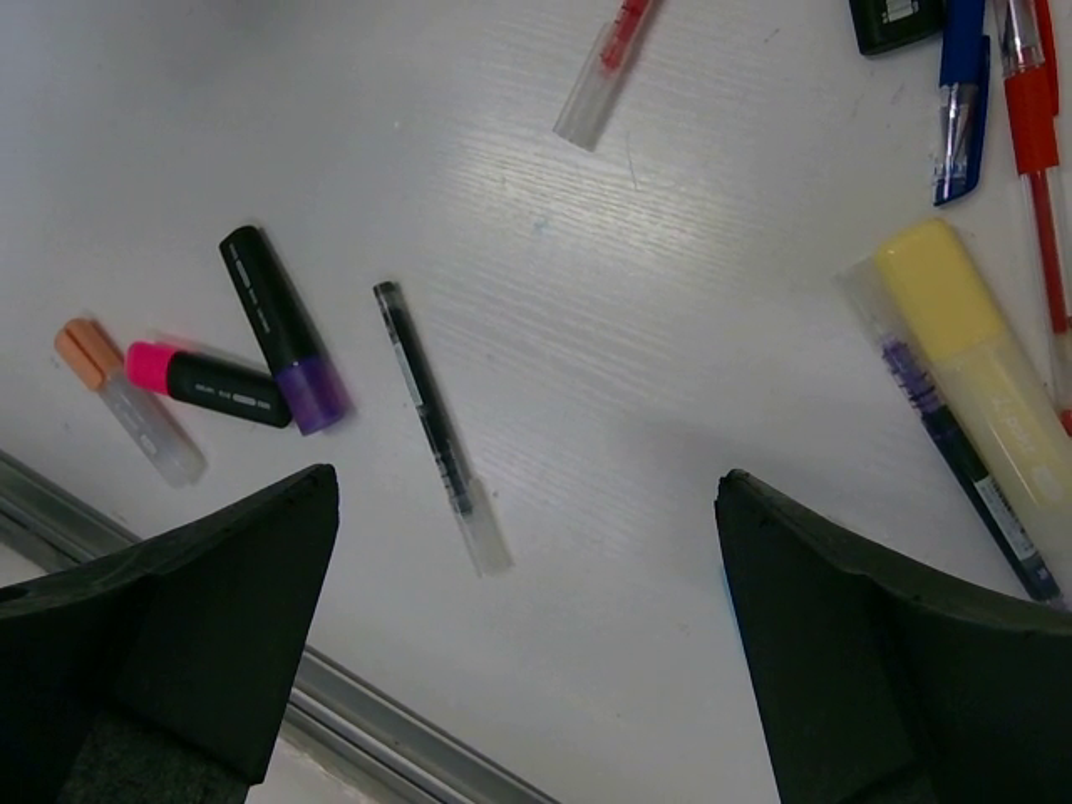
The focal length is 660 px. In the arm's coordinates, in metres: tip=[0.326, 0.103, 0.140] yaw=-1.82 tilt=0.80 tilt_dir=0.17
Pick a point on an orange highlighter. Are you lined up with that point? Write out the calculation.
Orange highlighter: pixel (84, 344)
Spot straight below the gripper: (659, 400)
Error right in the picture: about -0.331 m
Error up in the picture: about 0.013 m
Picture right, in the arm's axes = (cos(yaw), sin(yaw)) = (cos(-1.82), sin(-1.82)) = (-0.247, -0.969)
Picture up, in the arm's axes = (-sin(yaw), cos(yaw)) = (0.969, -0.247)
Move = error right * picture right + error up * picture up = -0.331 * (-0.247, -0.969) + 0.013 * (0.969, -0.247) = (0.094, 0.318) m
Target = tip + move = (0.326, 0.103) + (0.094, 0.318) = (0.420, 0.421) m
Length of the move = sqrt(0.094^2 + 0.318^2) = 0.332 m
Lined up (within 0.02 m)? 0.332 >= 0.02, so no
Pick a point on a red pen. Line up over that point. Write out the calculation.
Red pen: pixel (1041, 124)
Spot straight below the gripper: (659, 400)
Error right in the picture: about 0.116 m
Error up in the picture: about 0.092 m
Picture right, in the arm's axes = (cos(yaw), sin(yaw)) = (cos(-1.82), sin(-1.82)) = (-0.247, -0.969)
Picture up, in the arm's axes = (-sin(yaw), cos(yaw)) = (0.969, -0.247)
Move = error right * picture right + error up * picture up = 0.116 * (-0.247, -0.969) + 0.092 * (0.969, -0.247) = (0.060, -0.135) m
Target = tip + move = (0.326, 0.103) + (0.060, -0.135) = (0.386, -0.032) m
Length of the move = sqrt(0.060^2 + (-0.135)^2) = 0.148 m
Lined up before moving (within 0.02 m)? 0.148 >= 0.02, so no
